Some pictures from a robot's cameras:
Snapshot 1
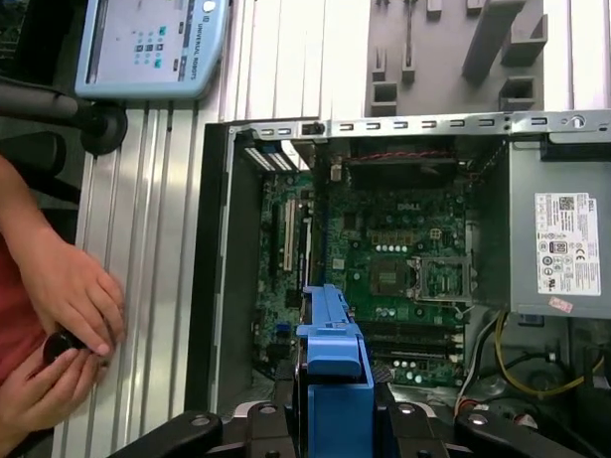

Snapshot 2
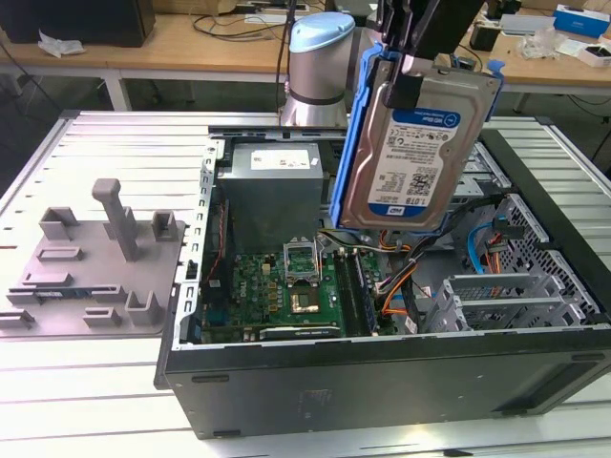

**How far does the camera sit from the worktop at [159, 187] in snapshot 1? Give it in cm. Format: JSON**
{"estimate_cm": 56}

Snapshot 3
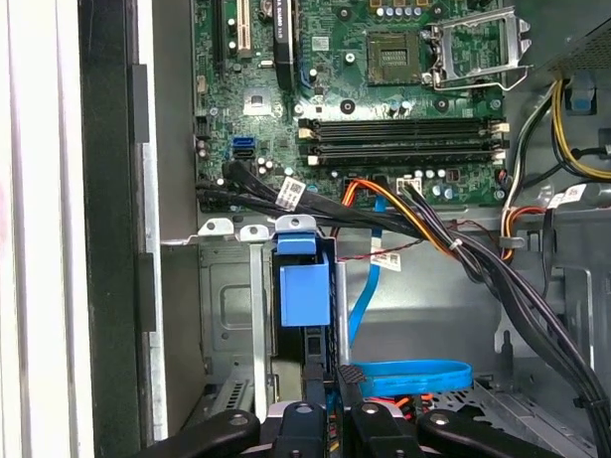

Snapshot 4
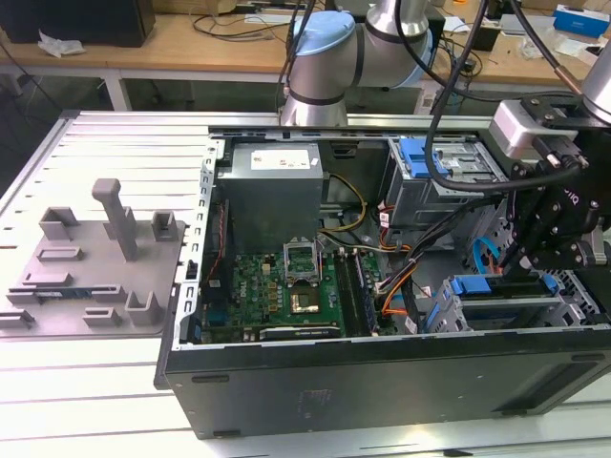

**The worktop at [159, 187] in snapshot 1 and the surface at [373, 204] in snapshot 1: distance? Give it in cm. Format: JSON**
{"estimate_cm": 30}

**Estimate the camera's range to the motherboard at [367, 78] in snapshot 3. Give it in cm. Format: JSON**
{"estimate_cm": 31}

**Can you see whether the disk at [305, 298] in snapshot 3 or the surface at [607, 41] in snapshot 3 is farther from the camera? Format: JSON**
{"estimate": "surface at [607, 41] in snapshot 3"}

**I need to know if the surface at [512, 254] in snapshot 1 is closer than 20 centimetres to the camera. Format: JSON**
{"estimate": false}

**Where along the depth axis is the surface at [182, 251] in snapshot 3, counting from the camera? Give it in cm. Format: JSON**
{"estimate_cm": 27}

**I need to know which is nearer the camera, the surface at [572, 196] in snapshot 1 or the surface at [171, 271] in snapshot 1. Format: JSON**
{"estimate": "surface at [572, 196] in snapshot 1"}

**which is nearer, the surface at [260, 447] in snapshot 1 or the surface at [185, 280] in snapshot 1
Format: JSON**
{"estimate": "surface at [260, 447] in snapshot 1"}

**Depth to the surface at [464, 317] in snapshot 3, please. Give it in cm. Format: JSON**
{"estimate_cm": 33}

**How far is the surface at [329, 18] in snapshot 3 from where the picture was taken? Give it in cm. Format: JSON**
{"estimate_cm": 31}

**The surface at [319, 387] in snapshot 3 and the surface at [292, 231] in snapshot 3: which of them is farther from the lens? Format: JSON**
{"estimate": "surface at [292, 231] in snapshot 3"}

